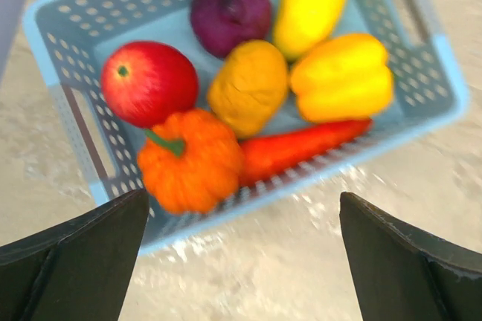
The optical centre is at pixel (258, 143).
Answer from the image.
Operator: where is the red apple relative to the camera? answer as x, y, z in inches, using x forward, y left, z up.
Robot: (9.8, 3.3, 1.8)
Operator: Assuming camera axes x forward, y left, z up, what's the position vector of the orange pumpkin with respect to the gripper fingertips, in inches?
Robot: (3.6, 1.7, 0.7)
